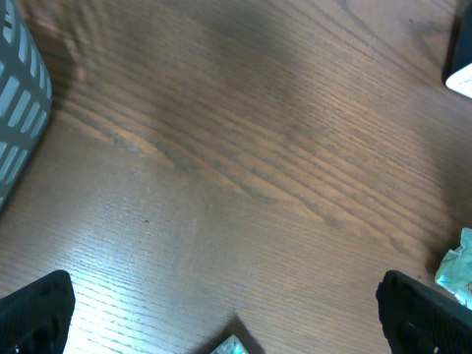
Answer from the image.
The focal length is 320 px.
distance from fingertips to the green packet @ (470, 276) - 35.3 centimeters
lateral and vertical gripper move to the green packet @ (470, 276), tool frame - 25.7 centimeters right / 16.4 centimeters down
